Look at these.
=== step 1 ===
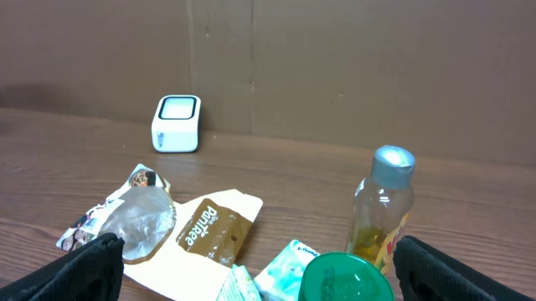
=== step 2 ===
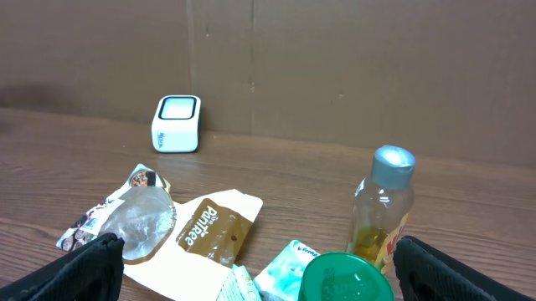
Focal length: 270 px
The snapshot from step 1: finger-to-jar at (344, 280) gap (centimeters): 13.6
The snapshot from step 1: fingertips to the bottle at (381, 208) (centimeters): 16.1
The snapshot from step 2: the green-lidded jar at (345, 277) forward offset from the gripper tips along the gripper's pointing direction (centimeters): 7.3
